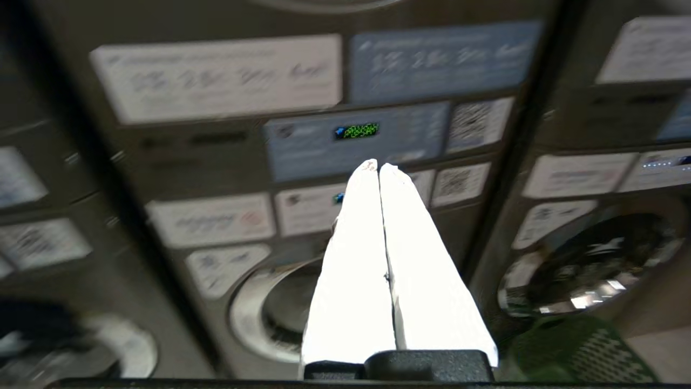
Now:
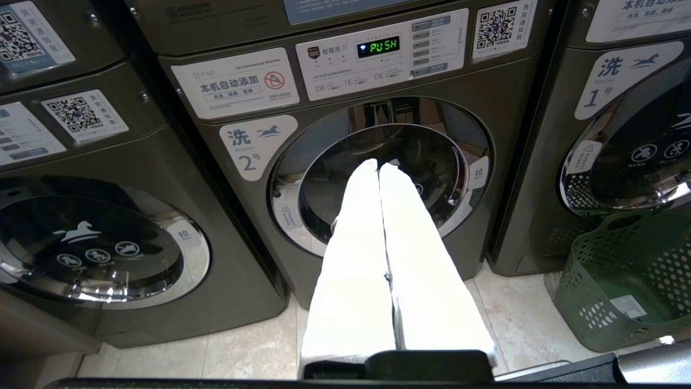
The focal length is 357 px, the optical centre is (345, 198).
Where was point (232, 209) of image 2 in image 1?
[185, 315]
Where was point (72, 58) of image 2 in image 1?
[45, 192]
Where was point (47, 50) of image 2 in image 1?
[19, 186]
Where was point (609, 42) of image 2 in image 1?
[541, 198]
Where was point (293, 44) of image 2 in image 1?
[275, 192]
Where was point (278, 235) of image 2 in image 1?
[233, 343]
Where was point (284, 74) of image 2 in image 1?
[262, 215]
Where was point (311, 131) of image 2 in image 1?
[280, 258]
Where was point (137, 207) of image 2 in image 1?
[81, 322]
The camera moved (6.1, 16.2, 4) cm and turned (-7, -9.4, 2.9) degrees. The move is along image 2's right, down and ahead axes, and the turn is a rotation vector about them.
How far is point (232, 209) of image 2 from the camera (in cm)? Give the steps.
Match in image 1: (185, 315)
Lens distortion: small
Without the rotation = (185, 315) rotated by (7, 9.4, -2.9) degrees = (259, 269)
Disparity in y = 269 - 209 = 60 px
Pixels from centre = 269 - 198 = 71 px
Depth = (focal length * move down - pixels from centre * move ahead) / disparity = (357 * 16.2 - 71 * 4) / 60 = (5783.4 - 284) / 60 = 5499.4 / 60 = 91.7 cm
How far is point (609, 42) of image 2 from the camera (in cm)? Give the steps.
Match in image 1: (541, 198)
Lens distortion: small
Without the rotation = (541, 198) rotated by (7, 9.4, -2.9) degrees = (627, 139)
Disparity in y = 139 - 42 = 97 px
Pixels from centre = 139 - 198 = -59 px
Depth = (focal length * move down - pixels from centre * move ahead) / disparity = (357 * 16.2 - (-59) * 4) / 97 = (5783.4 - (-236)) / 97 = 6019.4 / 97 = 62.1 cm
